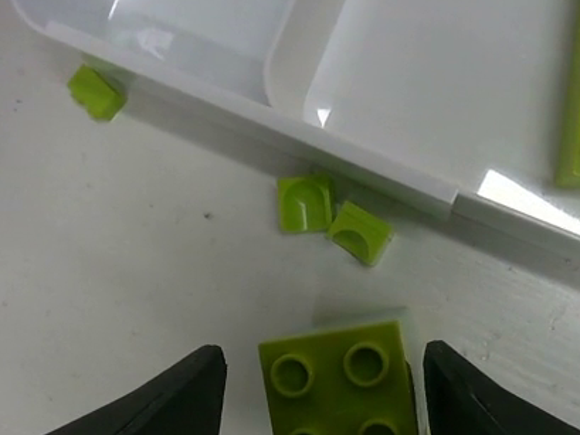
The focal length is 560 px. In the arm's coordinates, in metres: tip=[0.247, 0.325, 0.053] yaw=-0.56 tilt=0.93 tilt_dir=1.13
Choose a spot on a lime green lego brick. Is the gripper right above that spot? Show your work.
Lime green lego brick: pixel (360, 233)
Where the gripper would land: (323, 355)
Offset right in the picture ≈ 0.009 m
Offset up in the picture ≈ 0.034 m
Picture right, in the arm's axes = (cos(yaw), sin(yaw)) = (cos(-0.56), sin(-0.56)) = (0.847, -0.531)
Picture up, in the arm's axes = (-sin(yaw), cos(yaw)) = (0.531, 0.847)
Move = offset right × picture right + offset up × picture up = 0.009 × (0.847, -0.531) + 0.034 × (0.531, 0.847) = (0.026, 0.024) m
Target = tip + move = (0.247, 0.325) + (0.026, 0.024) = (0.273, 0.349) m
Distance to move = √(0.026² + 0.024²) = 0.035 m
Lined up (within 0.02 m)? 0.035 ≥ 0.02, so no
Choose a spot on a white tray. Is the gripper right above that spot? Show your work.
White tray: pixel (404, 63)
Where the gripper would land: (323, 355)
Offset right in the picture ≈ 0.022 m
Offset up in the picture ≈ 0.087 m
Picture right, in the arm's axes = (cos(yaw), sin(yaw)) = (cos(-0.56), sin(-0.56)) = (0.847, -0.531)
Picture up, in the arm's axes = (-sin(yaw), cos(yaw)) = (0.531, 0.847)
Move = offset right × picture right + offset up × picture up = 0.022 × (0.847, -0.531) + 0.087 × (0.531, 0.847) = (0.065, 0.062) m
Target = tip + move = (0.247, 0.325) + (0.065, 0.062) = (0.312, 0.387) m
Distance to move = √(0.065² + 0.062²) = 0.090 m
Lined up (within 0.02 m)? 0.090 ≥ 0.02, so no
